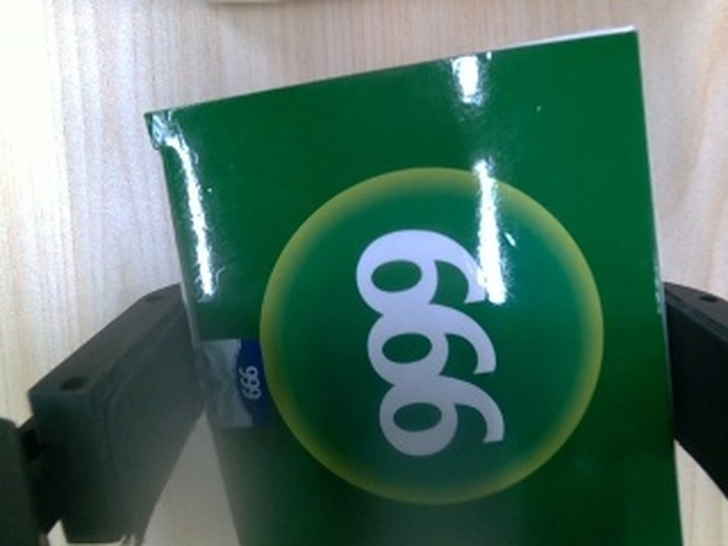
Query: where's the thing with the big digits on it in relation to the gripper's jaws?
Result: between the two jaws
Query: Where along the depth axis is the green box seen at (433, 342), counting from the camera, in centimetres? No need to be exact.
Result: 8
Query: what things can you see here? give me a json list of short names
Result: ["green box", "black gripper jaws", "light wood surface"]
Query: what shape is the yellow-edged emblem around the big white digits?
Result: a circle
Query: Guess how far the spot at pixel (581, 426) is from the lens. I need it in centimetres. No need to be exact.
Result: 8
